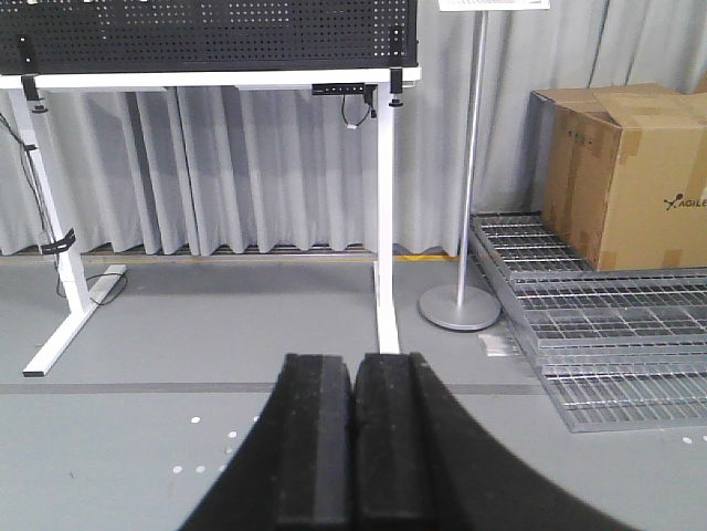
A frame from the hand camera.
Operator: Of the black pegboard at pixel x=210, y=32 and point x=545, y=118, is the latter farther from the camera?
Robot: yes
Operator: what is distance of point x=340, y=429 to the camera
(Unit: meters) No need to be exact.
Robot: 0.10
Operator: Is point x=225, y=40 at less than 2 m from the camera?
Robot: yes
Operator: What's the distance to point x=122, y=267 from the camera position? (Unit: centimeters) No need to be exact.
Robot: 219
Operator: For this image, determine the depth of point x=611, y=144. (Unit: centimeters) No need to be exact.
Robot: 155
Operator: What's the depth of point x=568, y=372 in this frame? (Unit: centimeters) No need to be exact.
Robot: 150
